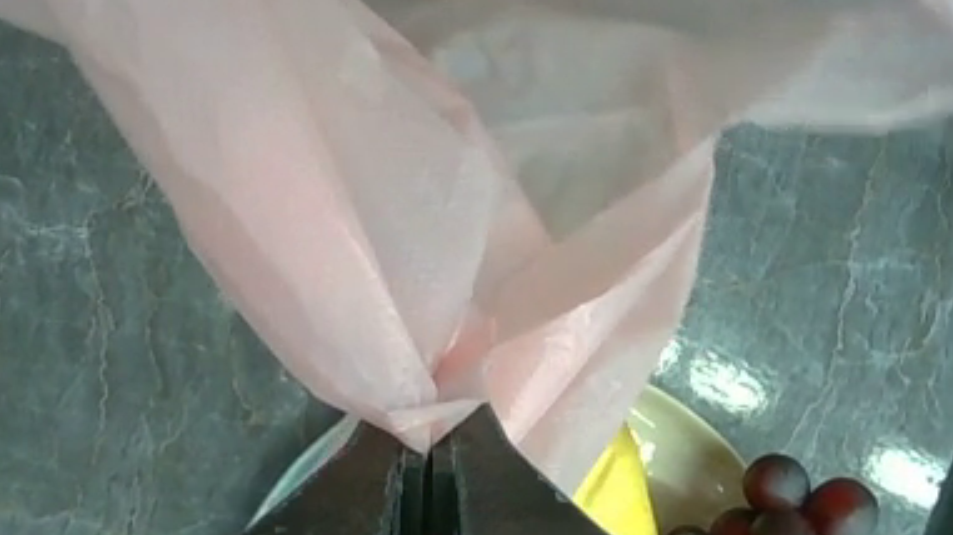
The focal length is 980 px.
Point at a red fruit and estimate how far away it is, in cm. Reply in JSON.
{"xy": [774, 481], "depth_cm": 31.0}
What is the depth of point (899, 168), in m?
0.38
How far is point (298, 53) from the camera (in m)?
0.13
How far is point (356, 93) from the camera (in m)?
0.13
